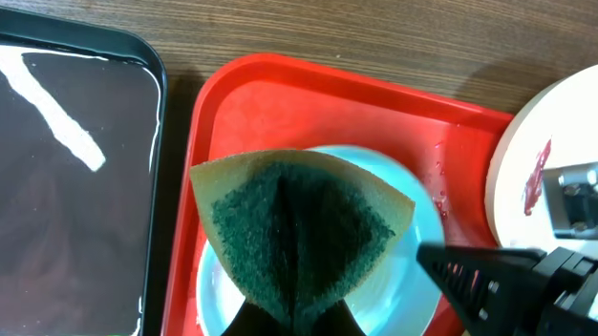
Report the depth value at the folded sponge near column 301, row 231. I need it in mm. 74 millimeters.
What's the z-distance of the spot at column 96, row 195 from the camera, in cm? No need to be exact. 19 centimeters.
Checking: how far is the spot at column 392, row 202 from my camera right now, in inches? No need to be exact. 3 inches.
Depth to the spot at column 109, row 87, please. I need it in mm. 186 millimeters.
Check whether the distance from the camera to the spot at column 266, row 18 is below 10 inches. Yep.
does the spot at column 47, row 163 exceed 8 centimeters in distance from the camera Yep.
